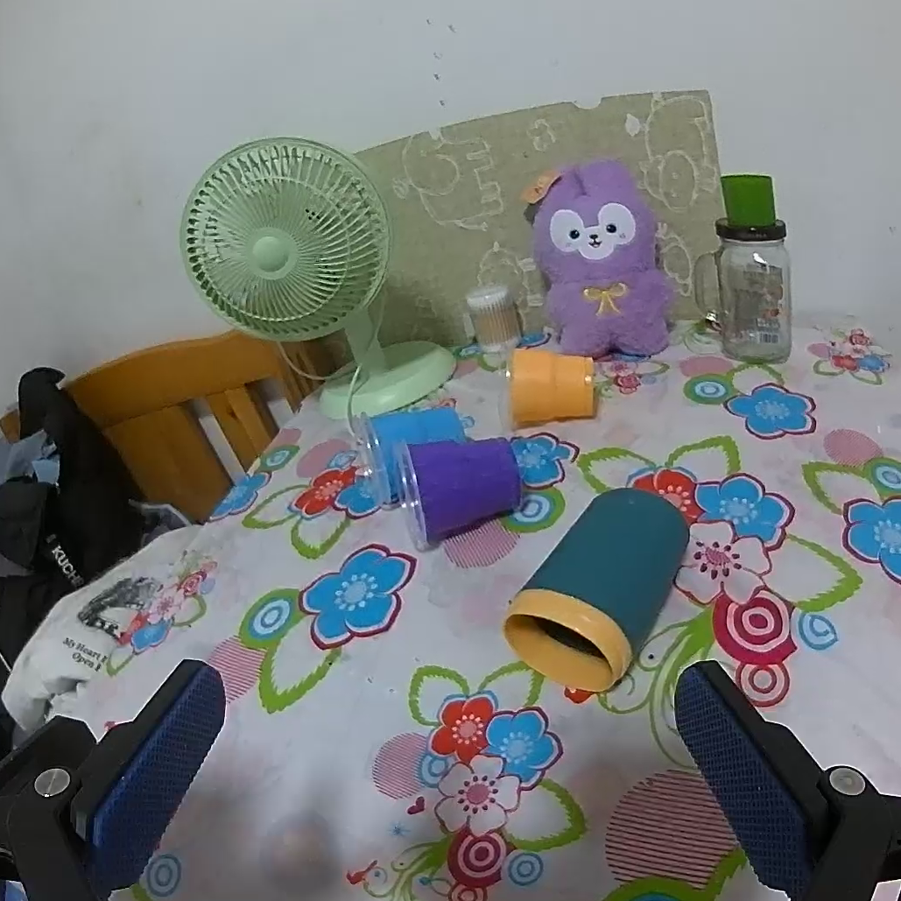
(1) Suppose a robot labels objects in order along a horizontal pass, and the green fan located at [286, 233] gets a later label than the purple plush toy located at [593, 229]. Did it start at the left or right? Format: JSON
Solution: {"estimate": "right"}
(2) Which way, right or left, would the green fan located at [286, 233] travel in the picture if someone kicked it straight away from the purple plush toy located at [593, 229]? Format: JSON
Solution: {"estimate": "left"}
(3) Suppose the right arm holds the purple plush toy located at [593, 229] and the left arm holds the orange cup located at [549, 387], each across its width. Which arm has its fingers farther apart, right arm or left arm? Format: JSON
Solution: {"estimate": "right arm"}
